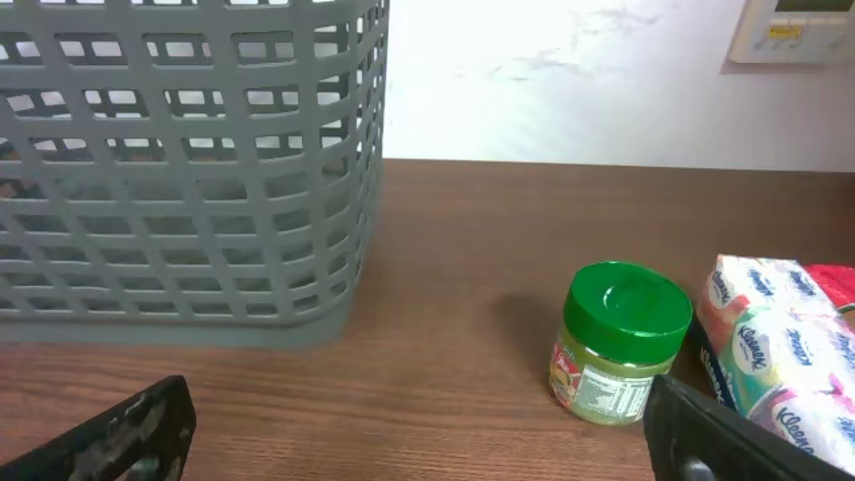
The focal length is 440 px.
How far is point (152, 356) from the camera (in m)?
0.30
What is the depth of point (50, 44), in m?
0.17
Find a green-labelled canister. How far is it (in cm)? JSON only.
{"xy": [628, 307], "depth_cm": 23.5}
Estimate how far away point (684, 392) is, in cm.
7.9
